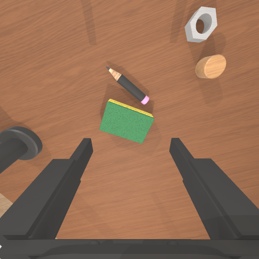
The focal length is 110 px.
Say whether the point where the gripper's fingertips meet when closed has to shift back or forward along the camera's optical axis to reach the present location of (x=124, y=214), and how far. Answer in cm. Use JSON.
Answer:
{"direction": "forward", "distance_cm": 28.8}

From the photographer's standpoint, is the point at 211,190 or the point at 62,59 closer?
the point at 211,190

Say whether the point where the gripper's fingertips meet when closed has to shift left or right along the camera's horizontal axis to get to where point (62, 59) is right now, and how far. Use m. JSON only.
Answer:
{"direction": "left", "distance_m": 0.129}

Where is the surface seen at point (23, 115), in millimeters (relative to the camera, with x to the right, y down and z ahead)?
(-244, -33, 265)

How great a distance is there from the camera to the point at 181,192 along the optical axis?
0.389 m

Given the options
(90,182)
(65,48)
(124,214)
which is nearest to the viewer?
(65,48)

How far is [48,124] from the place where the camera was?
0.275 metres

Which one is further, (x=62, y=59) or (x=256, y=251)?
(x=62, y=59)

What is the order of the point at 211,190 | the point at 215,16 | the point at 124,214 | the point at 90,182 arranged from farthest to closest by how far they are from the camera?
the point at 124,214 → the point at 90,182 → the point at 215,16 → the point at 211,190

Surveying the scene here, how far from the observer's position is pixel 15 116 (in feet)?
0.872

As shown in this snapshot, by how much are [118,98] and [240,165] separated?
1.322 ft

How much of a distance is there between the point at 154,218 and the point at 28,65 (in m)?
0.609

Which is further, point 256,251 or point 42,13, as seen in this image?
point 42,13

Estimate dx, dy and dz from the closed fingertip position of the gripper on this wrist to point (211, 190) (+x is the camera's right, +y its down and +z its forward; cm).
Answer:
(5.3, 2.0, -7.6)

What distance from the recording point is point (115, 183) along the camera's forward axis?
36.6 cm

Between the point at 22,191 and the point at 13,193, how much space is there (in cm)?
3.7

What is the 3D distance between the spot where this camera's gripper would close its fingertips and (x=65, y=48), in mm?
216

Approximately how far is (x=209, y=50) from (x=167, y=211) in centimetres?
51.1

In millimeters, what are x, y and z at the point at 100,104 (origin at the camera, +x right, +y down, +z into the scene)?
(-65, -56, 255)

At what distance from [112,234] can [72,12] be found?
2.391 feet

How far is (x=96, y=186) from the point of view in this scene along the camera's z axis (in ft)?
1.217

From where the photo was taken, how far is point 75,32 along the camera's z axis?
7.91 inches

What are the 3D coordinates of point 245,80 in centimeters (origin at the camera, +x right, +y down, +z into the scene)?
(23.8, -10.2, 23.7)

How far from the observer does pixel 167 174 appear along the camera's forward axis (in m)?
0.350

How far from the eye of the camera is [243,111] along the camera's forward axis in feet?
0.873

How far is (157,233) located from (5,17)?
0.791 m

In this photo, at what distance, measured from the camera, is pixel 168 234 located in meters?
0.508
